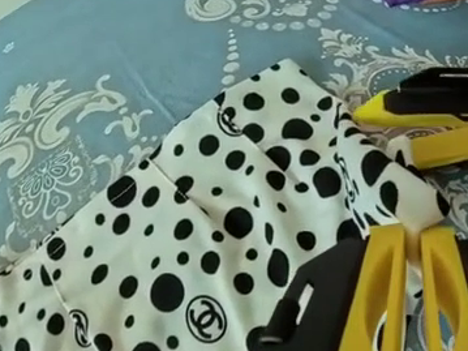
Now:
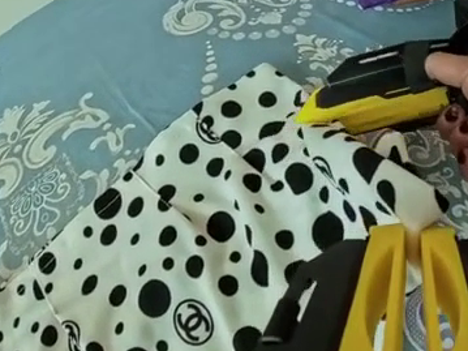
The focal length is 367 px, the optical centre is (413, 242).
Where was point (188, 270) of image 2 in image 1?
[203, 266]
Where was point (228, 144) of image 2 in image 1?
[250, 137]
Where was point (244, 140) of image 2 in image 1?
[266, 135]
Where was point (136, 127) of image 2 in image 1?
[153, 113]
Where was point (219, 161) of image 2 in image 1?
[240, 154]
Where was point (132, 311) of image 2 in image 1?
[143, 304]
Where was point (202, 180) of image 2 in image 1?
[221, 174]
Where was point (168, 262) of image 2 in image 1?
[183, 257]
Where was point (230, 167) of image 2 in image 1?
[251, 162]
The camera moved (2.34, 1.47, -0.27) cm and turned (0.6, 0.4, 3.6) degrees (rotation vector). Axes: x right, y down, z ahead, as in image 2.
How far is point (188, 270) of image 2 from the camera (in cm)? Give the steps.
Same point in image 1: (203, 266)
Lens distortion: too large to triangulate
Depth ≈ 41.6 cm
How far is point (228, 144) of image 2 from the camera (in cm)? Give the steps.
Same point in image 1: (250, 137)
Lens distortion: too large to triangulate
Depth ≈ 49.7 cm
